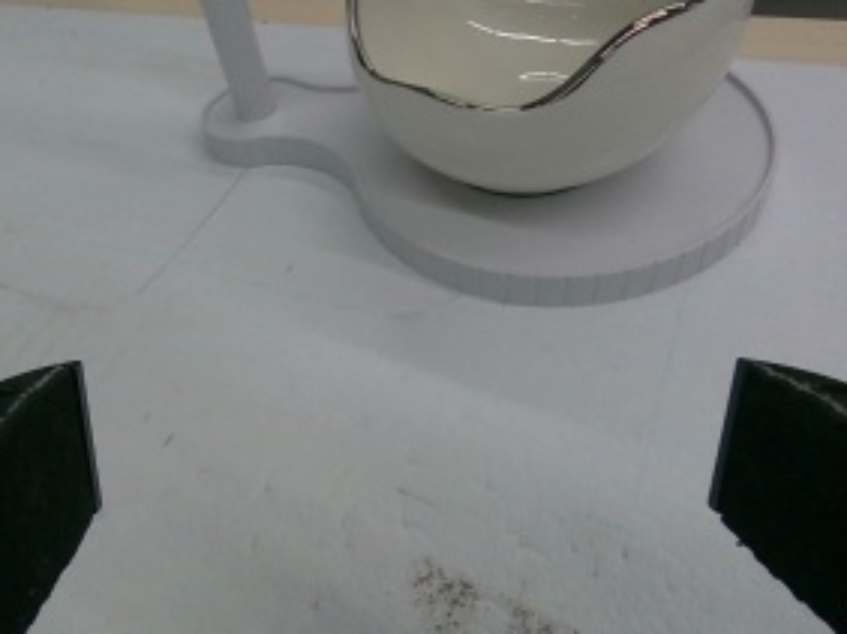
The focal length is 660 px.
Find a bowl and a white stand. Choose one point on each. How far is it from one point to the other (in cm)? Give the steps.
Bowl: at (509, 115), depth ≈ 19.9 cm
White stand: at (596, 244), depth ≈ 23.6 cm
Gap across the image ≈ 5.3 cm
Depth gap = 23.6 - 19.9 = 3.7 cm
Total distance = √(gap across the image² + depth gap²) = √(5.3² + 3.7²) = 6.5 cm
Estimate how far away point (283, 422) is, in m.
0.228
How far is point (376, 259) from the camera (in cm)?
26.8
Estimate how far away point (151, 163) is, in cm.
33.8
